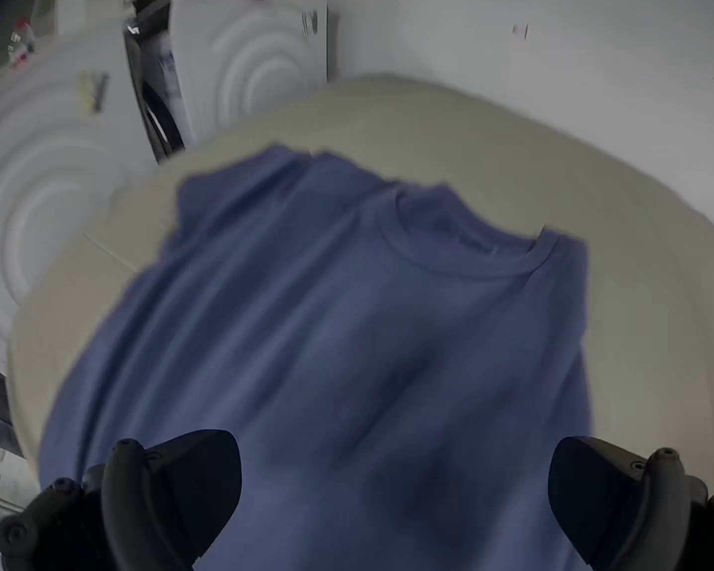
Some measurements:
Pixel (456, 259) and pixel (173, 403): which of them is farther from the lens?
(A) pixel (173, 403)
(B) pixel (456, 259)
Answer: B
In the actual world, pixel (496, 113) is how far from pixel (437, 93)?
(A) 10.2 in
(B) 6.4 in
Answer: B
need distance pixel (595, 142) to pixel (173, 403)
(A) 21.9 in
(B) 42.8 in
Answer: B
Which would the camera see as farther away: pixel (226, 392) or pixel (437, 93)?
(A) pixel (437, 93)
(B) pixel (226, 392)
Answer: A
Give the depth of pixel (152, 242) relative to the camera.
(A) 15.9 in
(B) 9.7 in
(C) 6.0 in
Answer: B
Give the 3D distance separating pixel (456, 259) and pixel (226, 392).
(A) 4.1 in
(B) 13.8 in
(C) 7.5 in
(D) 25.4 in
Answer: C
